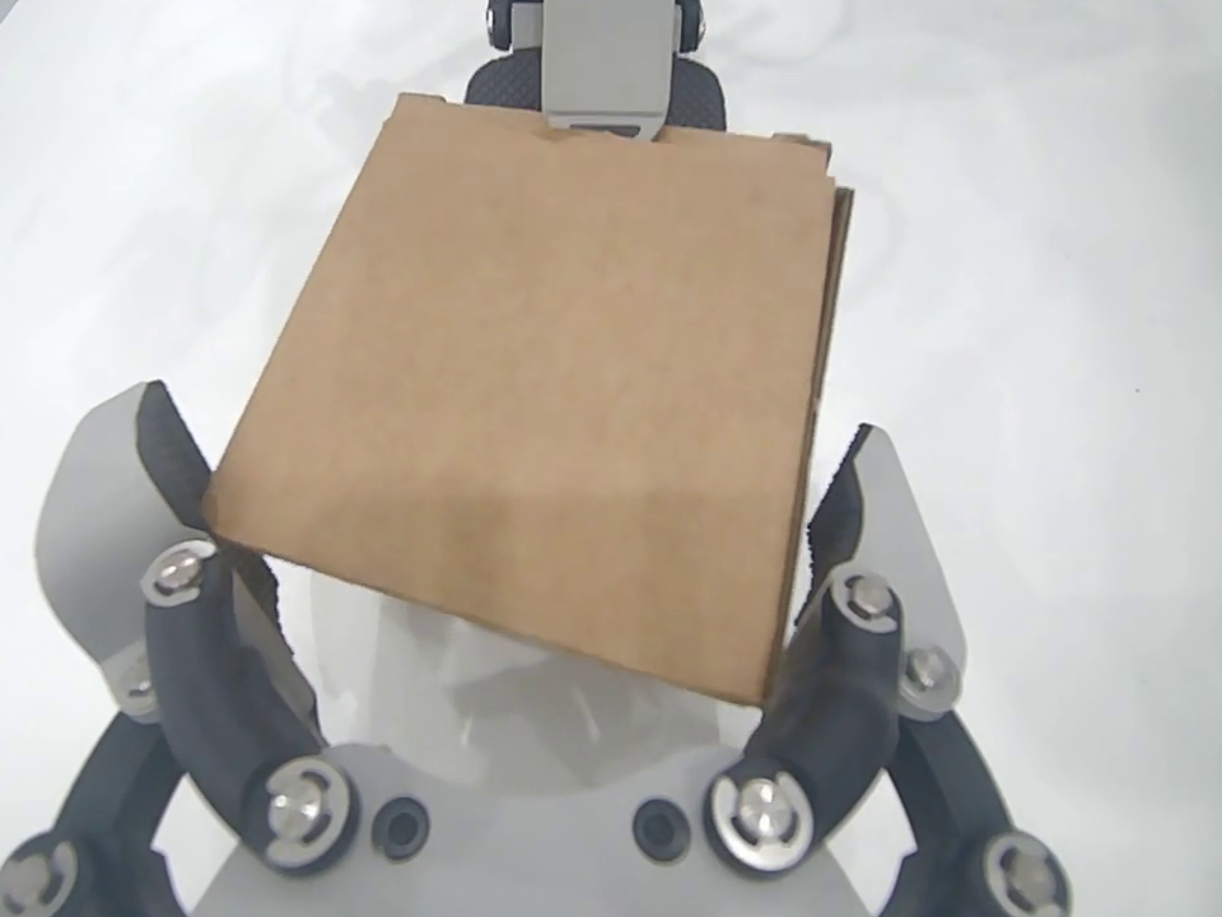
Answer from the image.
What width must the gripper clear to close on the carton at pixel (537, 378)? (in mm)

About 86 millimeters.

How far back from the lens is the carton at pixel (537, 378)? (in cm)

10 centimeters from the camera.

